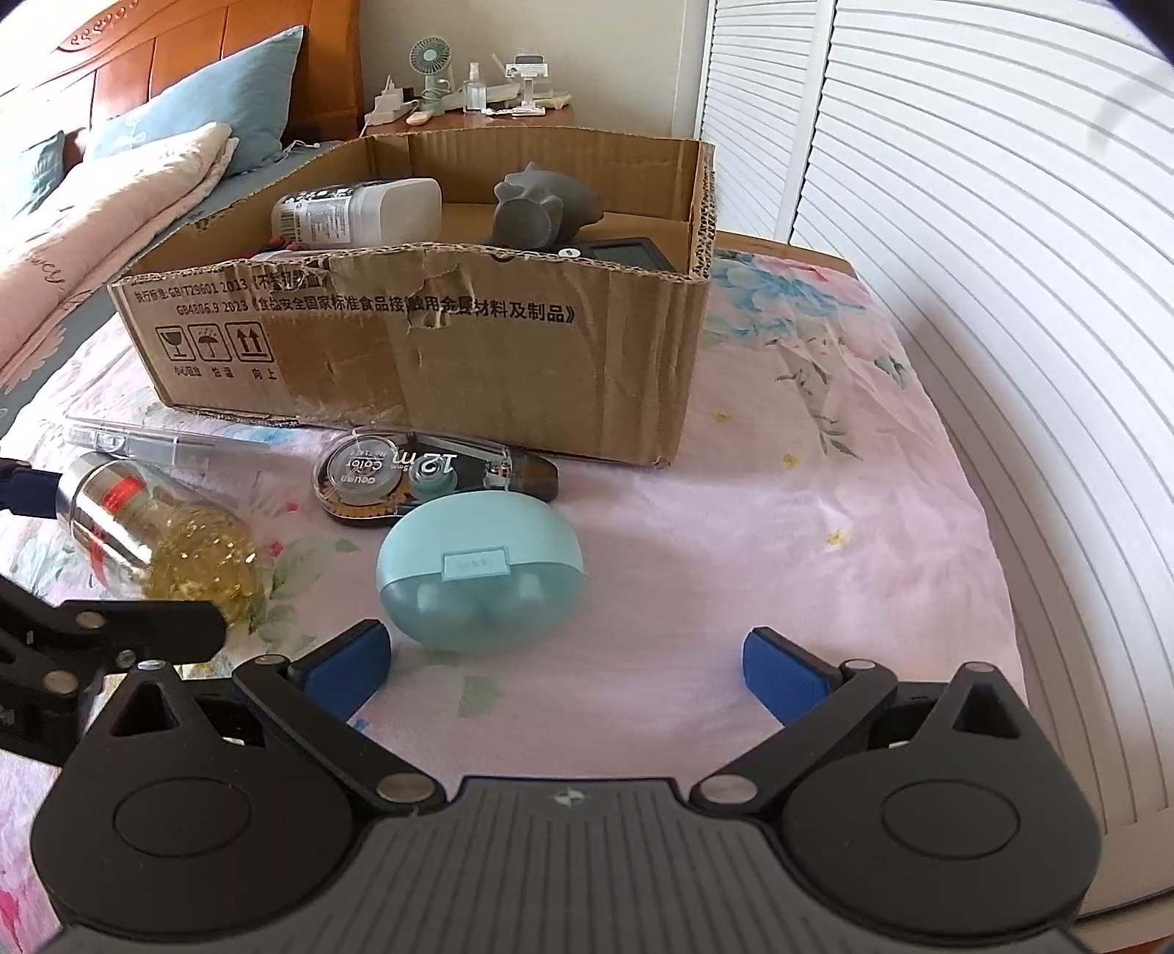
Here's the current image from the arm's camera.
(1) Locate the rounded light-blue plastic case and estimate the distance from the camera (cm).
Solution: column 481, row 580, 14.1 cm
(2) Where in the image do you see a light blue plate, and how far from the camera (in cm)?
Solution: not in view
